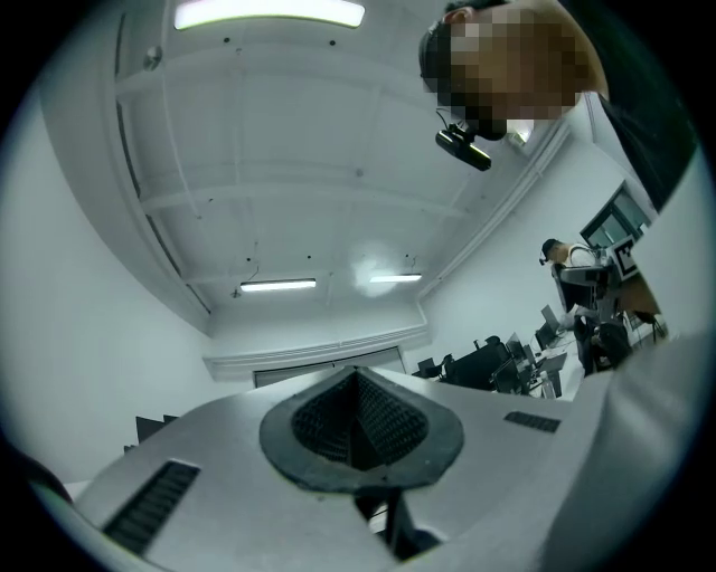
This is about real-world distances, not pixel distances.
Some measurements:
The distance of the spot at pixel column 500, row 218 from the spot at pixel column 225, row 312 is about 622.3 centimeters.
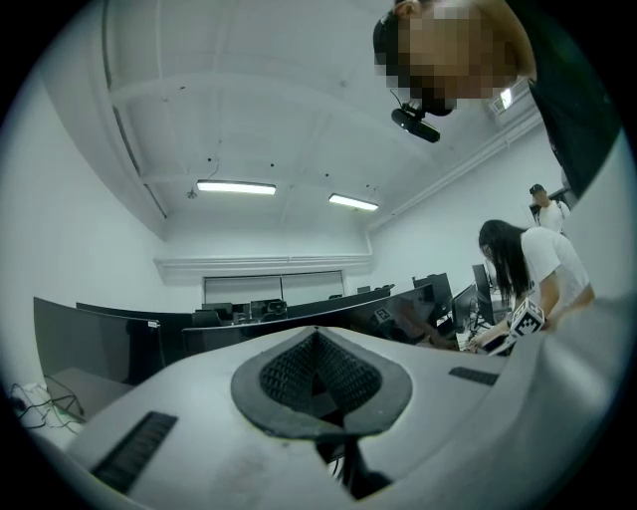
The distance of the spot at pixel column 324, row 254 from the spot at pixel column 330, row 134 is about 253.4 centimeters.
